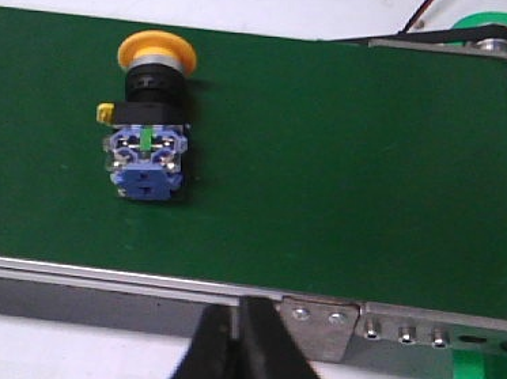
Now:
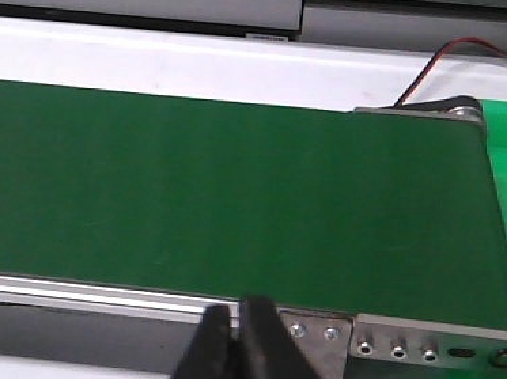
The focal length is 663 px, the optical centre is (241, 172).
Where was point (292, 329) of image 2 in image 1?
[296, 315]
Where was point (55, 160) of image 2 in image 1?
[33, 110]
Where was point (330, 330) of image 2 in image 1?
[336, 315]
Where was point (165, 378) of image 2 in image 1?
[163, 337]
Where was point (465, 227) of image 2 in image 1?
[487, 195]
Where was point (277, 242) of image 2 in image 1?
[281, 214]
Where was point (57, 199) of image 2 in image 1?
[38, 160]
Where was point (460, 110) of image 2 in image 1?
[489, 43]
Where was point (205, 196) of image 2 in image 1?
[202, 156]
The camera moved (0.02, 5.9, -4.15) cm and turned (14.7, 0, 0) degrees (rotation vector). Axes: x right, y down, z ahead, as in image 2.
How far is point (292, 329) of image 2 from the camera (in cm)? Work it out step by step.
In image 1: (296, 315)
Lens distortion: small
With the camera's turn undone = (296, 315) rotated by (-14.7, 0, 0) degrees = (301, 508)
Shift in y = 508 - 329 = 179 px
Pixels from centre = 508 - 172 = 336 px
Depth = (focal length * move down - pixels from centre * move ahead) / shift = (663 * 5.9 - 336 * (-4.15)) / 179 = (3911.7 - (-1394.4)) / 179 = 5306.1 / 179 = 29.6 cm
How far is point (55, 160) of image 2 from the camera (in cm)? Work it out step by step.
In image 1: (33, 110)
Lens distortion: small
With the camera's turn undone = (33, 110) rotated by (-14.7, 0, 0) degrees = (31, 281)
Shift in y = 281 - 160 = 121 px
Pixels from centre = 281 - 172 = 109 px
Depth = (focal length * move down - pixels from centre * move ahead) / shift = (663 * 5.9 - 109 * (-4.15)) / 121 = (3911.7 - (-452.35)) / 121 = 4364.05 / 121 = 36.1 cm
